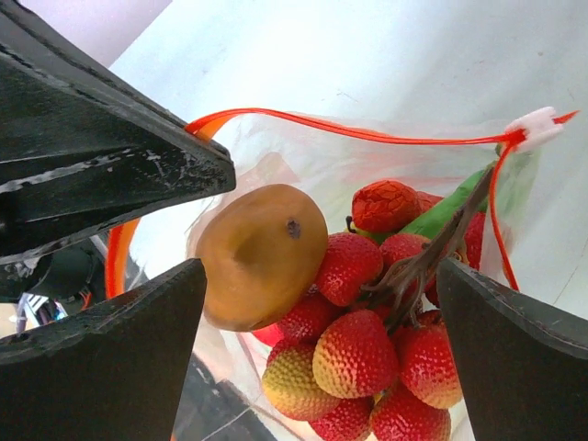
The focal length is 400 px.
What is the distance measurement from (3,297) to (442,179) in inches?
16.85

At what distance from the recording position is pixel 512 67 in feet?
1.282

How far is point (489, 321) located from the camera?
0.101 m

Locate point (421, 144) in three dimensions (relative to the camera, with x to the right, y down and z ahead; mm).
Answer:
(131, -78, 397)

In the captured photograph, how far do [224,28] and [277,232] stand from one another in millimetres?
501

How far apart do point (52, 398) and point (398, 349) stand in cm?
14.8

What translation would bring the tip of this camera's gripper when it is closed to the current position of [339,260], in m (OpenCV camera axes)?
(0.011, 0.001, 0.032)

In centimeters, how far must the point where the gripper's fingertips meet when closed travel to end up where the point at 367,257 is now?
4.1

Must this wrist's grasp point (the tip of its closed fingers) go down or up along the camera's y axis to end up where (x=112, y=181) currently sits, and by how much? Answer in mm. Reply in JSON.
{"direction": "up", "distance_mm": 30}

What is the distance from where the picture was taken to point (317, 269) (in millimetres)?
182

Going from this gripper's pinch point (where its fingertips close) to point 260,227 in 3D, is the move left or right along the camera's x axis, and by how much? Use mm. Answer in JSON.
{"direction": "left", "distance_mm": 24}

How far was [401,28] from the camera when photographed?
460 mm

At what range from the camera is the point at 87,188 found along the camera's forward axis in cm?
13.2

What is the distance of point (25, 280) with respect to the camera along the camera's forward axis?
0.403 m

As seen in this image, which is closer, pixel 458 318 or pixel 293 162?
pixel 458 318

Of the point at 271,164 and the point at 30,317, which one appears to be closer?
the point at 271,164

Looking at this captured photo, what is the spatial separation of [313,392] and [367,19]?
0.456 metres

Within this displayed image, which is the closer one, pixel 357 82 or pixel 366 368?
pixel 366 368

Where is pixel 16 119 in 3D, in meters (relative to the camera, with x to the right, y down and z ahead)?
(-0.075, -0.027, 0.113)

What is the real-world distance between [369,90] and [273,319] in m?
0.343

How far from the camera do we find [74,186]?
5.10 inches

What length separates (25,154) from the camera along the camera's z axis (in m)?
0.119

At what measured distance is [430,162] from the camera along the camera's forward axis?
0.388m

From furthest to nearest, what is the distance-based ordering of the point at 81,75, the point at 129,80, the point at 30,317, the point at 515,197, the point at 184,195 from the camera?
the point at 129,80
the point at 30,317
the point at 515,197
the point at 184,195
the point at 81,75

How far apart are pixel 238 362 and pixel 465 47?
0.409m

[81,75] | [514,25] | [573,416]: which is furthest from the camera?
[514,25]

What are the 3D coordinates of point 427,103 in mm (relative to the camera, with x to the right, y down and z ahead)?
(143, -125, 412)
